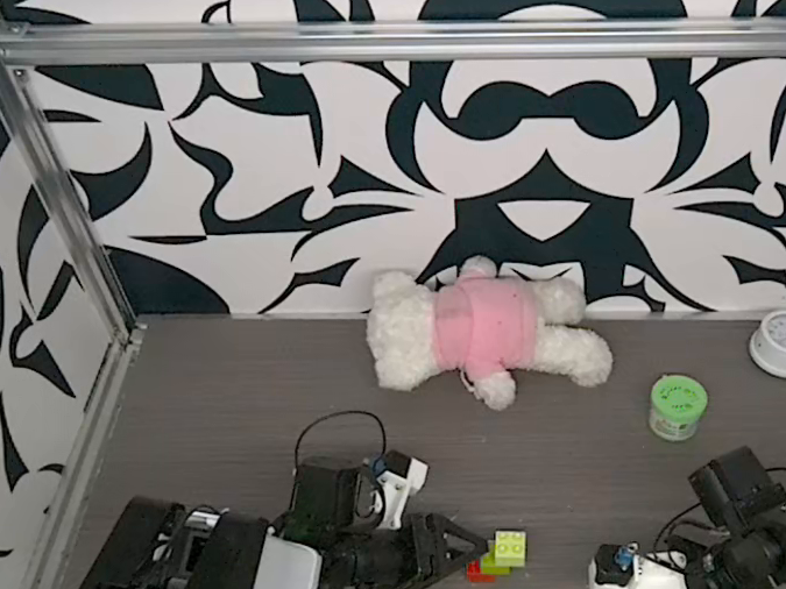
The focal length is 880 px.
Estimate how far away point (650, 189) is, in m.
1.126
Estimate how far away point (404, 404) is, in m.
1.106
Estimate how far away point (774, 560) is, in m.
0.691
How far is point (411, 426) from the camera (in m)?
1.101
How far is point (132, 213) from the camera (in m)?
1.139
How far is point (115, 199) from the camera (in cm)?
112.3
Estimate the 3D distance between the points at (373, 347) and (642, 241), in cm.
38.8
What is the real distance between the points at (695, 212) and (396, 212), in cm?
39.1
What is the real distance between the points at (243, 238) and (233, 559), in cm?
71.3
